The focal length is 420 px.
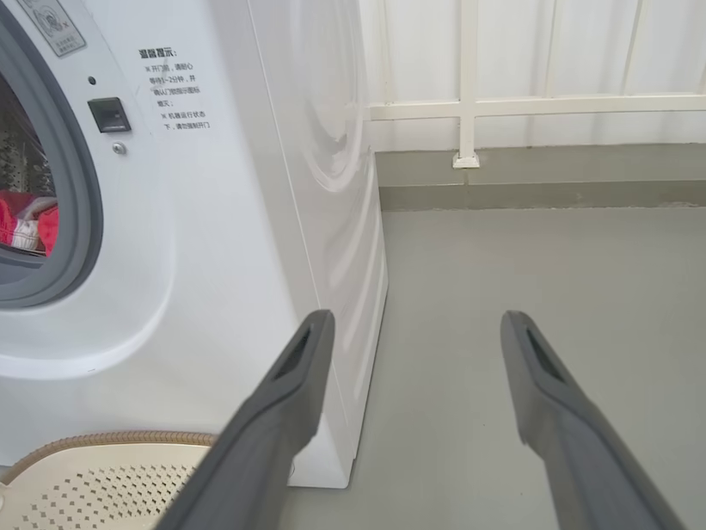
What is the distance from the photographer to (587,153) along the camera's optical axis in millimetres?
1031

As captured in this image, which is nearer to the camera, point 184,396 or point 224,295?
point 224,295

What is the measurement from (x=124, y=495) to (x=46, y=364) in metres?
0.18

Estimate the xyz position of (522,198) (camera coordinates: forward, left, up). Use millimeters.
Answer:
(962, -400, 158)

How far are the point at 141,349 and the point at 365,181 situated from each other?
13.11 inches

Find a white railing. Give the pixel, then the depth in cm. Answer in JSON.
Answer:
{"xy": [628, 104], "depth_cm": 90.7}

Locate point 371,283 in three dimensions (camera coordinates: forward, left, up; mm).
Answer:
(644, -27, -28)

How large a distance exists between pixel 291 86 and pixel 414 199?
726 millimetres

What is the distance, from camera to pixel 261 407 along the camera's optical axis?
0.07 metres

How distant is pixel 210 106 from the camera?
0.833 ft

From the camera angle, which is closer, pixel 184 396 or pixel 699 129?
pixel 184 396

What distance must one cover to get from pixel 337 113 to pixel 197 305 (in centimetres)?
24.1

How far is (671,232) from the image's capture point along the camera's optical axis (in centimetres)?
79.7

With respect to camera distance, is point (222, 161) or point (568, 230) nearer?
point (222, 161)

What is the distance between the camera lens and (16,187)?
0.54 m

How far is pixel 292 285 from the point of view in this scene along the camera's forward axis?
33.7 centimetres

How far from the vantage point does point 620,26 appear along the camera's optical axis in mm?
857

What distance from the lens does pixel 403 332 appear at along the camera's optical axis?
708 mm
